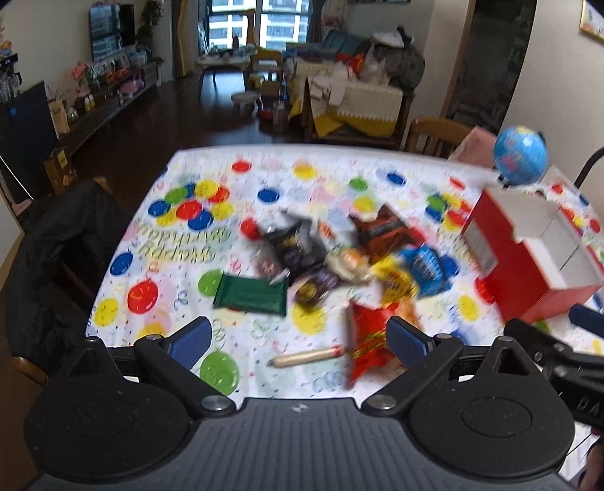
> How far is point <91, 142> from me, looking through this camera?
approximately 2090 mm
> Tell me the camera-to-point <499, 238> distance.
approximately 361 mm
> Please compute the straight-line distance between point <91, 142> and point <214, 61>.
approximately 1694 mm
